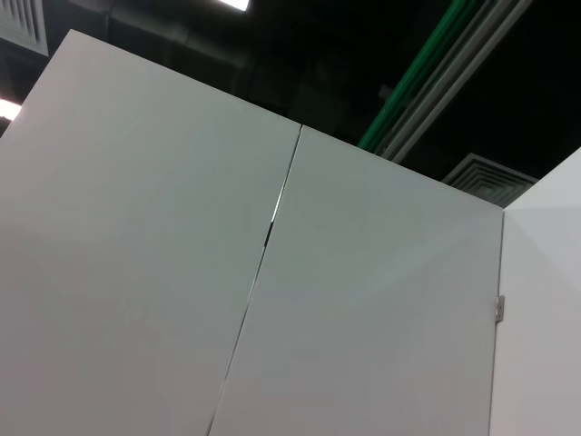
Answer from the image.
nearer item, pixel (502, 369) vs pixel (342, 123) = pixel (502, 369)
pixel (502, 369) ↔ pixel (342, 123) distance (cm) = 262.3
camera-nearest of pixel (328, 163) and pixel (104, 311) = pixel (104, 311)
